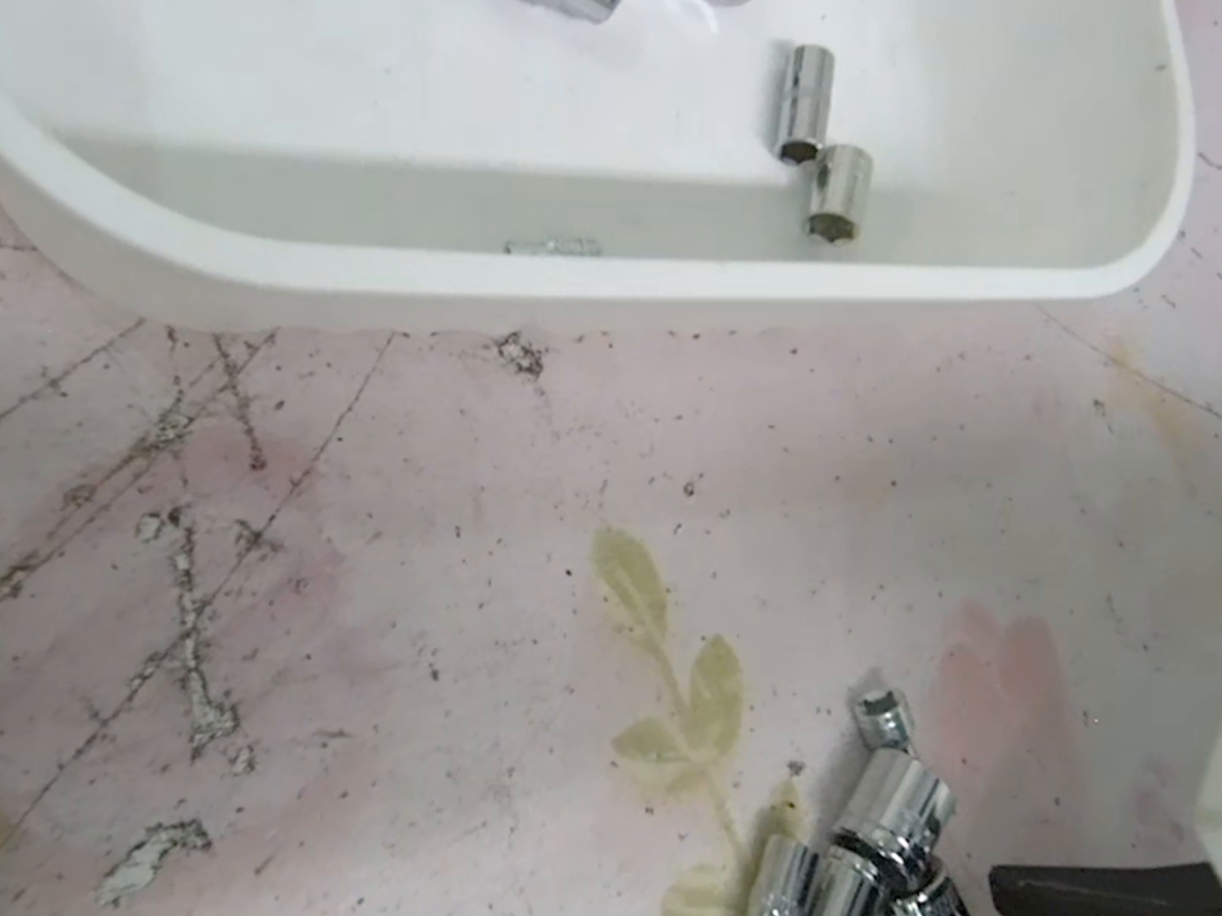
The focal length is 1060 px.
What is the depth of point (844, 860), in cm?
23.1
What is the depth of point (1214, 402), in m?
0.328
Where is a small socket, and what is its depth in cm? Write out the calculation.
Position in the image: (811, 66)
Edges: (797, 166), (812, 44)
Apparent size = sqrt((812 - 797)^2 + (166 - 44)^2) = 123 px
Actual size: about 2.8 cm
Depth = focal length * actual size / apparent size = 1060 * 2.8 / 123 = 24.1 cm
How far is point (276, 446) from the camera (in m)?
0.197
